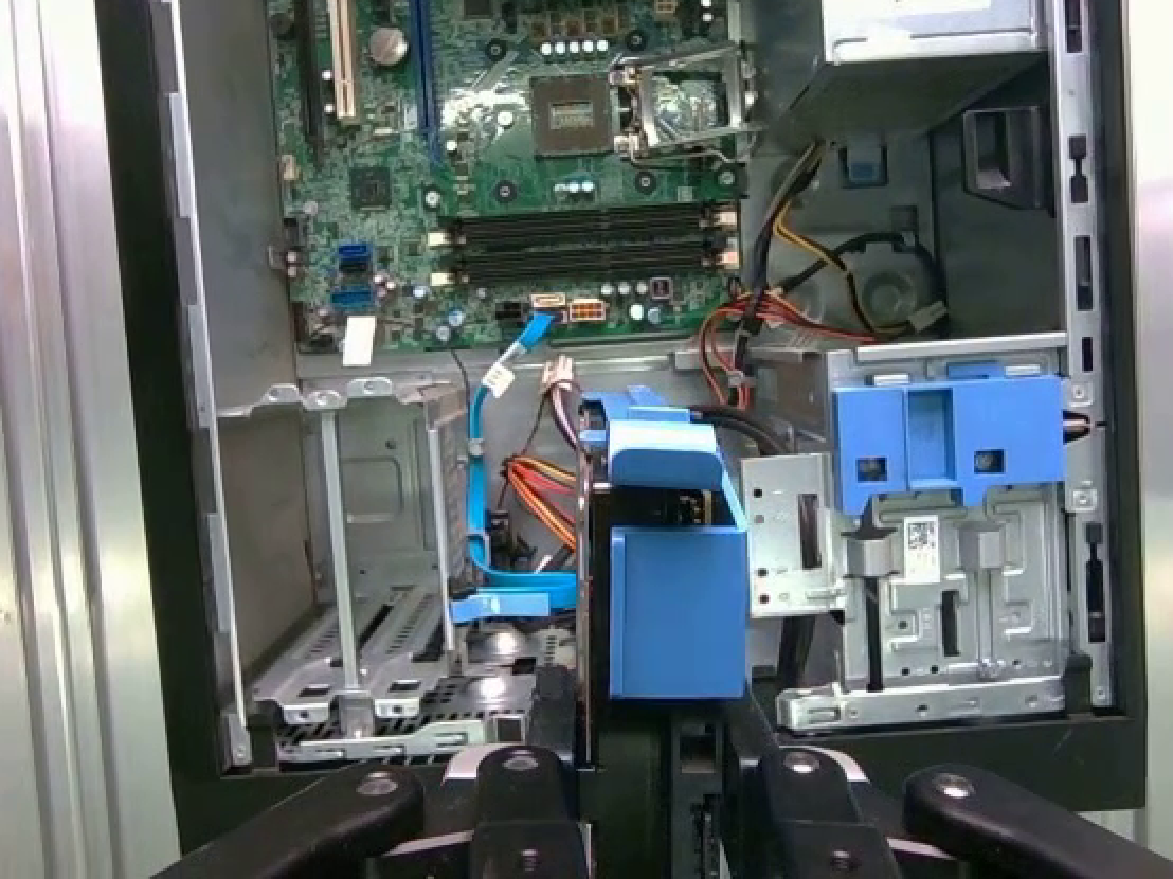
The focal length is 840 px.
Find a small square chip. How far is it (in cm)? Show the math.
Position in the image: (572, 106)
Endpoints: (532, 118), (610, 113)
Size in the image = √((610 - 532)² + (118 - 113)²) = 78 px
Real size ≈ 4.1 cm
Distance from the camera = focal length × real size / size in the image = 840 × 4.1 / 78 = 44.2 cm
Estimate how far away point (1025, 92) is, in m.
0.324
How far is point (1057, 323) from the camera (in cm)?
30.6
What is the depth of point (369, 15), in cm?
43.6
